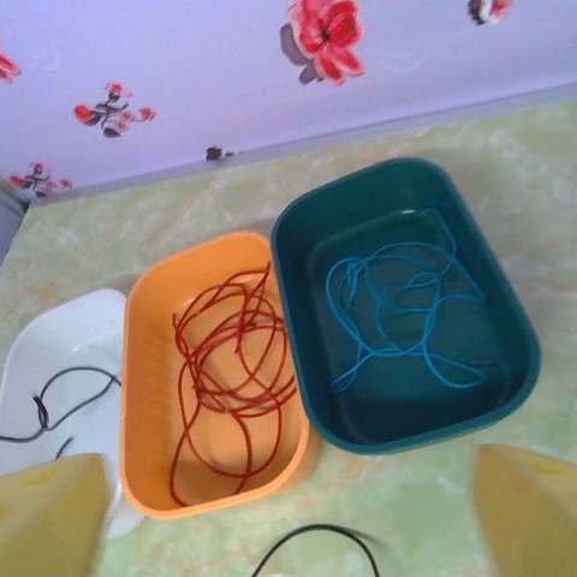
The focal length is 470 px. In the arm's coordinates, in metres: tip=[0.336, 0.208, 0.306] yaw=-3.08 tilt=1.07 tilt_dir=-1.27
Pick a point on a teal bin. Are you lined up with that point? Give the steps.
Teal bin: at (507, 325)
Spot straight below the gripper: (460, 557)
Offset right in the image ≈ 0.068 m
Offset up in the image ≈ 0.142 m
Image right, in the arm's axes = (cos(yaw), sin(yaw)) = (cos(-3.08), sin(-3.08)) = (-0.998, -0.062)
Image up, in the arm's axes = (-sin(yaw), cos(yaw)) = (0.062, -0.998)
Move = offset right · image right + offset up · image up = 0.068 · (-0.998, -0.062) + 0.142 · (0.062, -0.998) = (-0.059, -0.146) m
Goal = tip + move = (0.336, 0.208) + (-0.059, -0.146) = (0.277, 0.062) m
Length of the move = √((-0.059)² + (-0.146)²) = 0.157 m
Lined up (within 0.02 m)? 0.157 ≥ 0.02, so no
